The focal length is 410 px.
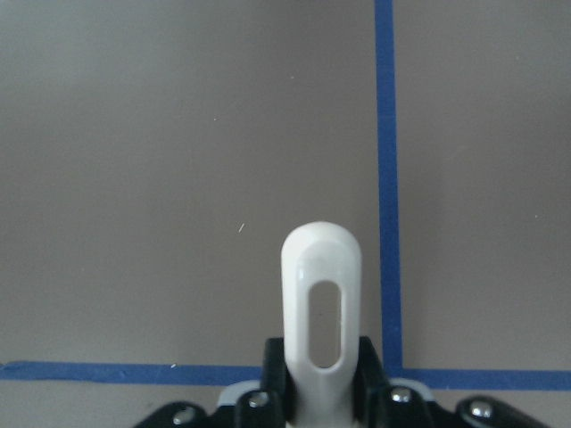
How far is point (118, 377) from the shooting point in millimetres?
207

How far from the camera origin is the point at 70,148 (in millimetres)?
220

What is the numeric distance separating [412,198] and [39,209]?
195 millimetres

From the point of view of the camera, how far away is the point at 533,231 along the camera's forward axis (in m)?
0.209

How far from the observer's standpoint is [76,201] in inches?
8.55

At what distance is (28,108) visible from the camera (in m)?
0.223

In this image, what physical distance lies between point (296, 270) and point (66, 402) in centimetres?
15.2

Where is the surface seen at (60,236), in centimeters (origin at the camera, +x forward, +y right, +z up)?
(21.6, -11.8, -1.1)

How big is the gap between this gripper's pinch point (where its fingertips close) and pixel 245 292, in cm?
6.2

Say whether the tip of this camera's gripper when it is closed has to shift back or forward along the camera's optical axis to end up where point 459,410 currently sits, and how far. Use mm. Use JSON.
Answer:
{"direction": "back", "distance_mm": 50}

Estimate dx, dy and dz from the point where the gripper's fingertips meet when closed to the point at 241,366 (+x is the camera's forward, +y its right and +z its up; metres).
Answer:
(0.046, -0.035, -0.017)

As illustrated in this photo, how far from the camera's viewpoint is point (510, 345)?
20.4cm

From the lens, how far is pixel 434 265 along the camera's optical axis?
20.9 cm

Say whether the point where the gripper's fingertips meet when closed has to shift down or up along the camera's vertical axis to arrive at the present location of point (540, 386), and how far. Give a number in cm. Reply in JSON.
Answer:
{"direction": "down", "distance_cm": 2.6}

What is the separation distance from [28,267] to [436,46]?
0.244m

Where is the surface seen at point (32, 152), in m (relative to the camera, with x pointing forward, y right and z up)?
(0.221, -0.136, 0.034)

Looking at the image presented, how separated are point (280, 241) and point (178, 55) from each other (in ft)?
0.376

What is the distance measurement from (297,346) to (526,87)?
18.3cm

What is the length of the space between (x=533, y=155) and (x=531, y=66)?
48 millimetres

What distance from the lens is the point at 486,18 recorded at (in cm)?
22.2

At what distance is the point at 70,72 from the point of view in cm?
22.5

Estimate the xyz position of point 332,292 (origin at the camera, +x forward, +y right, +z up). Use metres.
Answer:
(0.208, 0.023, -0.038)
